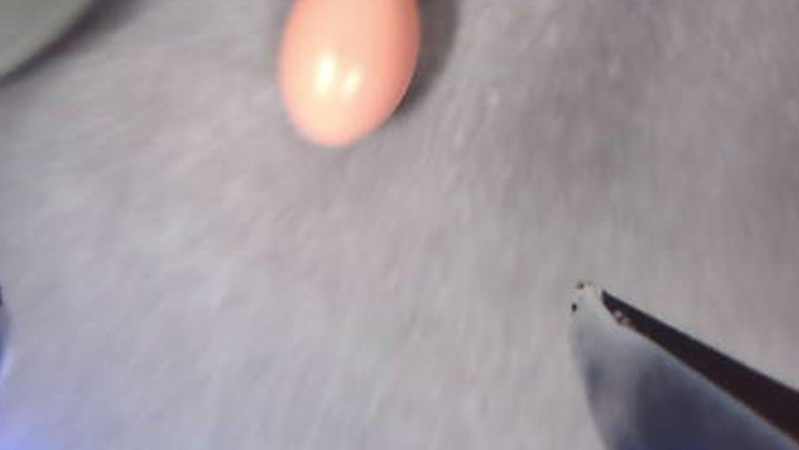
(1) How far must the end effector travel sideways and vertically to aim directly at the egg? In mm, please. Return JSON. Positive means right and down.
Solution: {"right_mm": 17, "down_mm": -9}
(2) How far is the egg in front of your fingers, counting only the direction they point? In mm, please. Return JSON.
Solution: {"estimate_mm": 125}
